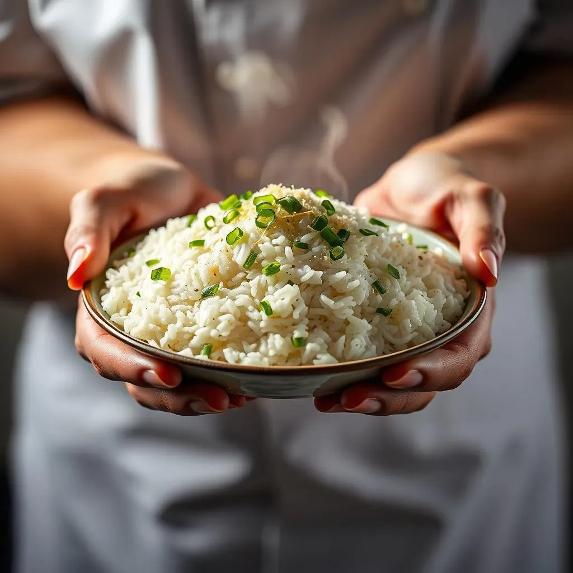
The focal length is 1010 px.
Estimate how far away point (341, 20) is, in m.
0.741
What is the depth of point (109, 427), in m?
0.780
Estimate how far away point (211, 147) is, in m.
0.779
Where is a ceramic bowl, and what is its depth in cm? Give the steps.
Location: (291, 374)
Edge pixels: (102, 328), (477, 316)
Size in pixels = sqrt((477 - 102)**2 + (328 - 316)**2) = 375 px
Real size ~ 18.9 cm
Depth = focal length * real size / size in pixels = 1010 * 18.9 / 375 = 50.9 cm
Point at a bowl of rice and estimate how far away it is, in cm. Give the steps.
Location: (283, 293)
Edge pixels: (82, 293), (483, 293)
Size in pixels = 483 - 82 = 401 px
Real size ~ 22.2 cm
Depth = focal length * real size / size in pixels = 1010 * 22.2 / 401 = 55.9 cm
